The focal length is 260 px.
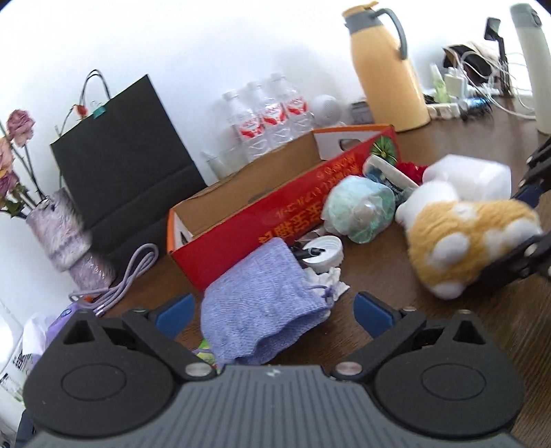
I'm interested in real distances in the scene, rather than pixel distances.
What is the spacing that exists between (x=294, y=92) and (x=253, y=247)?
0.45 meters

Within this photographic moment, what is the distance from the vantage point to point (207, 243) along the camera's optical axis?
0.827 ft

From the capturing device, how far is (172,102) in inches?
19.32

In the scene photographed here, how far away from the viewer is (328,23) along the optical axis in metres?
0.55

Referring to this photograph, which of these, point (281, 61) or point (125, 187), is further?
point (281, 61)

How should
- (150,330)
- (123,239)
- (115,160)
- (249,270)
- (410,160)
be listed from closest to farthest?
(150,330), (249,270), (410,160), (115,160), (123,239)

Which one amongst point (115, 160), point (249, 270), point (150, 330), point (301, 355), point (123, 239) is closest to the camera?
point (150, 330)

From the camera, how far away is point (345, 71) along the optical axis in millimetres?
618

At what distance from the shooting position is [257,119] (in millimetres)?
531

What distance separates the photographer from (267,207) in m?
0.27

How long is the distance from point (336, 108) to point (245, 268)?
50.9 centimetres

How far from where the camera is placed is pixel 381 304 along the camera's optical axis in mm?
112

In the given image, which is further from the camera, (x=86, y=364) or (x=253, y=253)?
(x=253, y=253)

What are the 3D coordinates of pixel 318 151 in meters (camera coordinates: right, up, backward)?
(0.087, 0.169, -0.515)

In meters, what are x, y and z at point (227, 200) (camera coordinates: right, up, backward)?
(-0.094, 0.060, -0.474)

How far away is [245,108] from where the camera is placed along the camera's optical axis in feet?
1.72

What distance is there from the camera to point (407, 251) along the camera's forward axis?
0.20 metres

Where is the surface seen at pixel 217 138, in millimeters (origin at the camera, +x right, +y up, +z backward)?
(-138, 216, -558)

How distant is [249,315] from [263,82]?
561 mm

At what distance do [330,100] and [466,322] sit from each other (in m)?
0.61

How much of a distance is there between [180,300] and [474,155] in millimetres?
402

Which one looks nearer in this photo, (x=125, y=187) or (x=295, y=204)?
(x=295, y=204)

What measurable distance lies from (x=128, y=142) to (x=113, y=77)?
0.699ft
